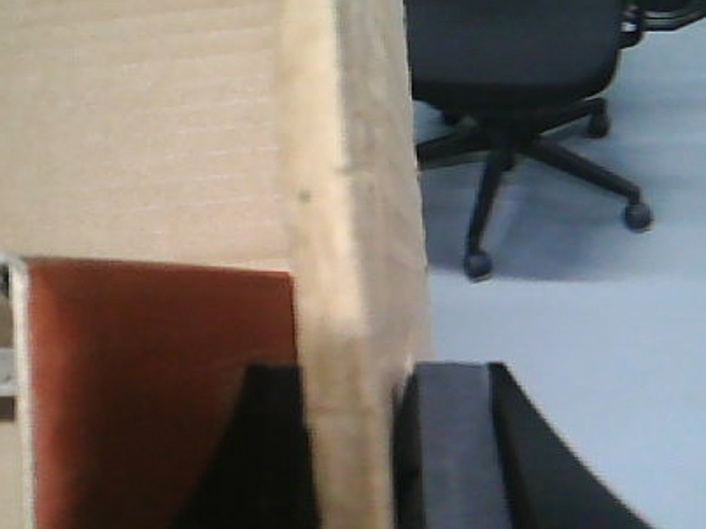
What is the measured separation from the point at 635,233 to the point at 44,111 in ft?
4.62

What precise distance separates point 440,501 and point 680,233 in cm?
154.8

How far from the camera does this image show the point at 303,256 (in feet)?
0.28

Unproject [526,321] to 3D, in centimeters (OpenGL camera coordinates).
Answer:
(28.6, -9.4, -145.8)

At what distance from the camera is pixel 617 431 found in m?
1.32

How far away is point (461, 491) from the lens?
0.287ft

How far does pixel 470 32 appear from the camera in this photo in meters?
1.40

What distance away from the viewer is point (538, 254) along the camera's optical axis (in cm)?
157.6

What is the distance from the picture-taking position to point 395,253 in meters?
0.12

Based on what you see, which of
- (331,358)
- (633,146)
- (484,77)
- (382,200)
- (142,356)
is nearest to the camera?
(331,358)

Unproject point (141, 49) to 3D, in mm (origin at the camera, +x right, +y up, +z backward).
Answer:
(-73, 74, -298)

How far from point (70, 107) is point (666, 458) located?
3.836 feet

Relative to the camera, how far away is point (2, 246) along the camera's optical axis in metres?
0.31

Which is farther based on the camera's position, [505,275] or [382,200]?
[505,275]

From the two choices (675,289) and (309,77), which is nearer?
(309,77)

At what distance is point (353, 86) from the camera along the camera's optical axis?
9.2 centimetres

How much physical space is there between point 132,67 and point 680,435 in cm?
120.5

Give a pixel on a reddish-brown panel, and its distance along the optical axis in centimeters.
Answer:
[158, 393], 17.8 centimeters
